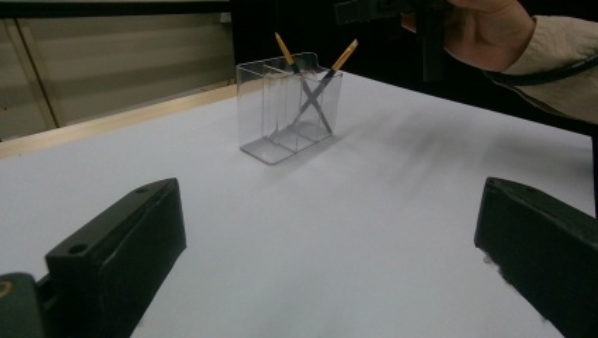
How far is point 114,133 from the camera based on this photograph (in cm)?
38.4

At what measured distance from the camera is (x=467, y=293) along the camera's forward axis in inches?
8.77

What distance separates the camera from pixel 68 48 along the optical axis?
122.5cm

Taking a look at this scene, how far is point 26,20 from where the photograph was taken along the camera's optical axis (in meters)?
1.095

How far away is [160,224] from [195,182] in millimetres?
247

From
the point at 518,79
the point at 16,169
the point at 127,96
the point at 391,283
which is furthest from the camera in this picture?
the point at 127,96

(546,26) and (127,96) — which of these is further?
(127,96)

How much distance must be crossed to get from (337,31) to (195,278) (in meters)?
1.048

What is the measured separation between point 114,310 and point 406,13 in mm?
374

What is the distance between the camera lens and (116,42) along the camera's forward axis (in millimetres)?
1358

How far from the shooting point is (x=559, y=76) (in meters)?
0.323

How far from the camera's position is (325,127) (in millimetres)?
401

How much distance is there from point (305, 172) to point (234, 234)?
0.119m

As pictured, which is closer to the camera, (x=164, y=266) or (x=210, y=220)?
(x=164, y=266)

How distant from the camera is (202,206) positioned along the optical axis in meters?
0.281

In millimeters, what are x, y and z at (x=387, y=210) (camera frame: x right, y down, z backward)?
(85, 40, -296)

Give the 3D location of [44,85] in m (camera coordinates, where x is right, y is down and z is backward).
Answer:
(-1.009, -0.334, -1.201)
